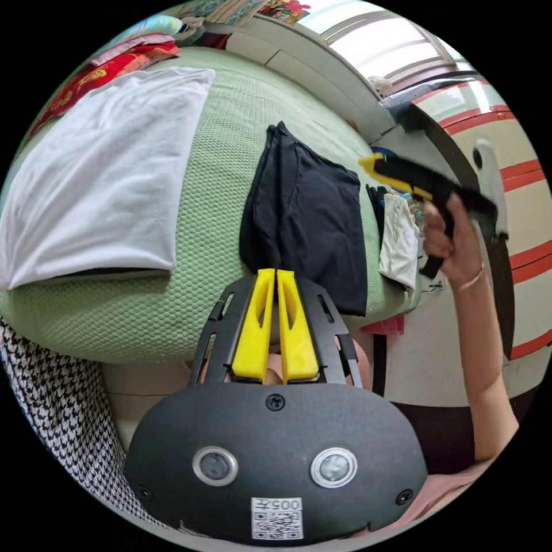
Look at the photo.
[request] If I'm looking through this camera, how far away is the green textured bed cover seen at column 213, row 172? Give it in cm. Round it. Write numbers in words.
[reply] Twenty-two centimetres.
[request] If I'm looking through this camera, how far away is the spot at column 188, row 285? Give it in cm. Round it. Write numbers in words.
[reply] Twenty centimetres.
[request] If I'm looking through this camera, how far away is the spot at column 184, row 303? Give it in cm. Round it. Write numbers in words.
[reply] Nineteen centimetres.
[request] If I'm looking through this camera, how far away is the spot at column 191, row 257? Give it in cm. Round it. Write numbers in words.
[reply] Twenty centimetres.
